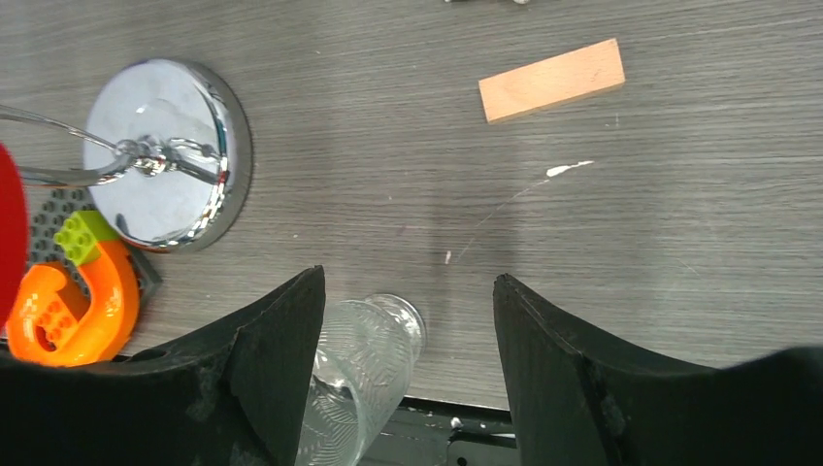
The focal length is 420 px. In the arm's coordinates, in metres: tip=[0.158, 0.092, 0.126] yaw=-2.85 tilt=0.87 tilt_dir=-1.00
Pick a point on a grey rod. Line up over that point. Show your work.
Grey rod: at (98, 175)
Spot straight below the gripper: (468, 250)
Error right in the picture ≈ -0.252 m
Error up in the picture ≈ 0.047 m
Picture right, in the arm's axes = (cos(yaw), sin(yaw)) = (cos(-2.85), sin(-2.85)) = (-0.958, -0.287)
Picture up, in the arm's axes = (-sin(yaw), cos(yaw)) = (0.287, -0.958)
Move = error right × picture right + error up × picture up = -0.252 × (-0.958, -0.287) + 0.047 × (0.287, -0.958) = (0.255, 0.027) m
Goal = tip + move = (0.158, 0.092) + (0.255, 0.027) = (0.413, 0.119) m
Distance to move = √(0.255² + 0.027²) = 0.256 m
Lined up before moving (within 0.02 m)? 0.256 ≥ 0.02, so no
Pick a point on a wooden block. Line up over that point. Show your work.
Wooden block: at (581, 73)
Spot straight below the gripper: (468, 250)
Error right in the picture ≈ 0.063 m
Error up in the picture ≈ 0.100 m
Picture right, in the arm's axes = (cos(yaw), sin(yaw)) = (cos(-2.85), sin(-2.85)) = (-0.958, -0.287)
Picture up, in the arm's axes = (-sin(yaw), cos(yaw)) = (0.287, -0.958)
Move = error right × picture right + error up × picture up = 0.063 × (-0.958, -0.287) + 0.100 × (0.287, -0.958) = (-0.032, -0.114) m
Goal = tip + move = (0.158, 0.092) + (-0.032, -0.114) = (0.126, -0.022) m
Distance to move = √((-0.032)² + (-0.114)²) = 0.118 m
Lined up before moving (within 0.02 m)? 0.118 ≥ 0.02, so no
